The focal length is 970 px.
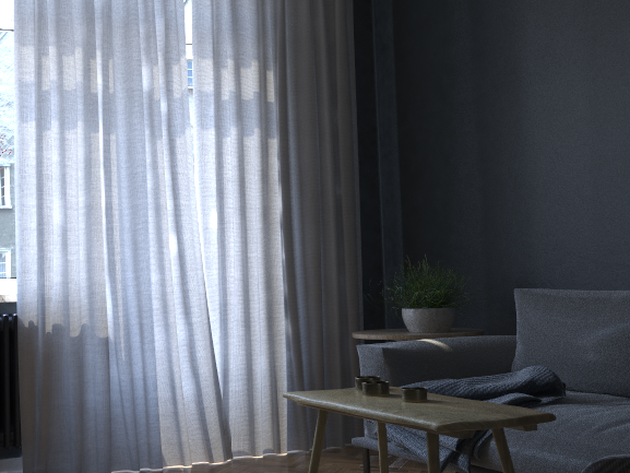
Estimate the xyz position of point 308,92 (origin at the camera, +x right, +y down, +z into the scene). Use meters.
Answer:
(-0.04, -0.75, 5.02)

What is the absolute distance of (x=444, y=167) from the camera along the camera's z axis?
4950 mm

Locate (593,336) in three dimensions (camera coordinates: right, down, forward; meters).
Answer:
(0.98, 0.36, 3.56)

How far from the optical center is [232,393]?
471 centimetres

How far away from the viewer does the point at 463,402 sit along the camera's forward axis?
7.92 feet

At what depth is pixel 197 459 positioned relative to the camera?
4.63m

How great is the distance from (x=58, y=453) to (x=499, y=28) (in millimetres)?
2815

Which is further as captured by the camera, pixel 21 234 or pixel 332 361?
pixel 332 361

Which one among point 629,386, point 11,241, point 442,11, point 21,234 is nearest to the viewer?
point 629,386

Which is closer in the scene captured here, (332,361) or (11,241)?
(11,241)

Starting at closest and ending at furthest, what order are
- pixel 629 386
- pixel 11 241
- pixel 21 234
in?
pixel 629 386
pixel 21 234
pixel 11 241

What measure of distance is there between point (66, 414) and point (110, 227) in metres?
0.88

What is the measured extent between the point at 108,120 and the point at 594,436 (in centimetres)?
262

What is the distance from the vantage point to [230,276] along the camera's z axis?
15.6 ft

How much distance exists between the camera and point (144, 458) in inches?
177

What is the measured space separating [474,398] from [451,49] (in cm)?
207

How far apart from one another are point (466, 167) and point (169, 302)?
1.58 m

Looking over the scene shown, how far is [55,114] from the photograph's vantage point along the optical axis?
4.40 meters

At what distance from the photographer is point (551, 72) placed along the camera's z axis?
428 centimetres

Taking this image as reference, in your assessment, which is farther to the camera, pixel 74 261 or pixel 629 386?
pixel 74 261

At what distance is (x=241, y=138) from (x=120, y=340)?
46.3 inches

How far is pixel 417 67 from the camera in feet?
16.9

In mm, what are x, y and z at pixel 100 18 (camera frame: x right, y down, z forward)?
(-1022, -1046, 4536)
